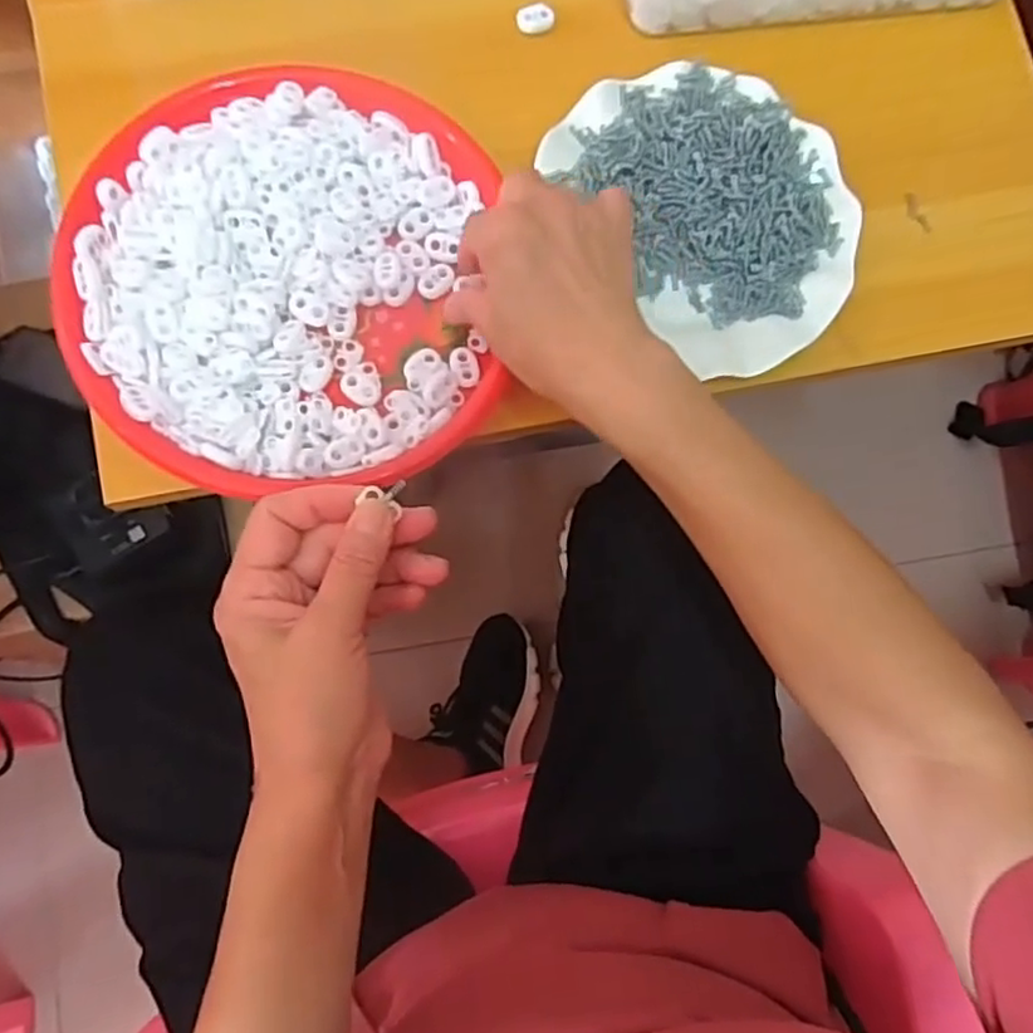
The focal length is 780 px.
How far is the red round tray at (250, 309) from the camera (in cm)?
41.9
